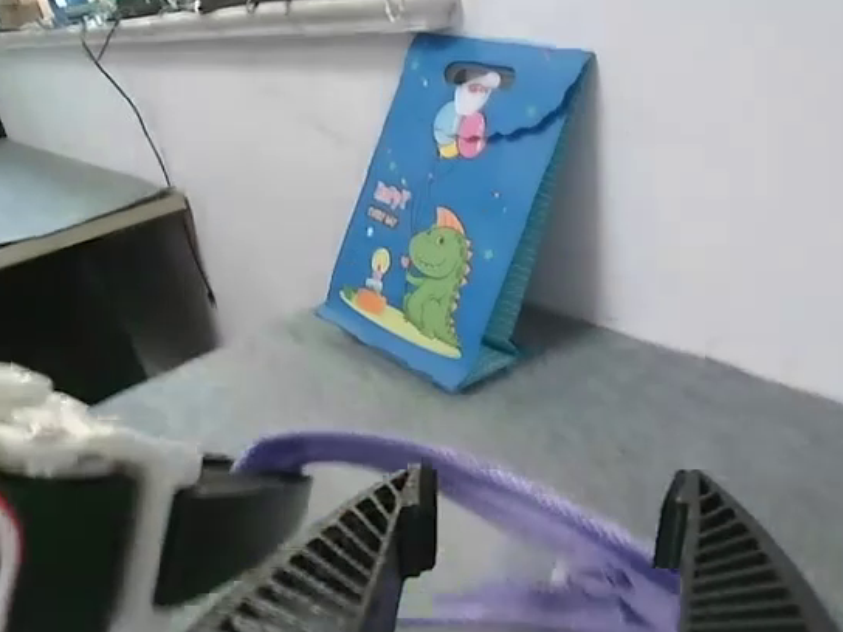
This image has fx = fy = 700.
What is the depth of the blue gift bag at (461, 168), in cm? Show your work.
Physical size ~ 27.0 cm
Opposite edges: (407, 367), (497, 41)
Size in the image = sqrt((497 - 407)**2 + (367 - 41)**2) = 338 px
Distance from the camera = focal length * physical size / size in the image = 700 * 27.0 / 338 = 55.9 cm
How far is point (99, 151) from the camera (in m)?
1.452
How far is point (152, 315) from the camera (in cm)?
144.5
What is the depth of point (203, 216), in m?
1.174
